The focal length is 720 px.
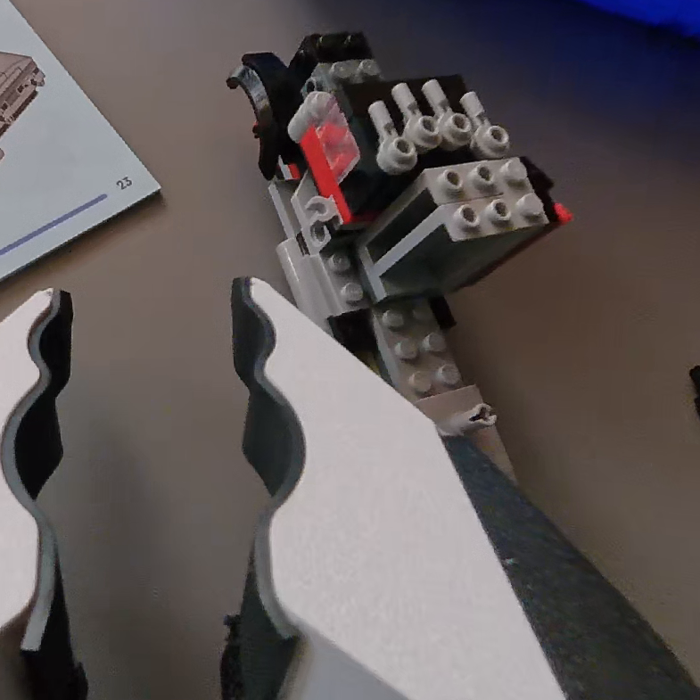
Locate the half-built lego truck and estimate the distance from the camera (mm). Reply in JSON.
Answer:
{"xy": [403, 201], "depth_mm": 159}

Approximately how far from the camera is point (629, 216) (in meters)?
0.256

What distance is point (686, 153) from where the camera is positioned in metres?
0.282

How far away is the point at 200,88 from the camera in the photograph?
0.640ft

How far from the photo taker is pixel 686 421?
0.234m

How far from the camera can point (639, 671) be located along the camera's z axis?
7.5cm
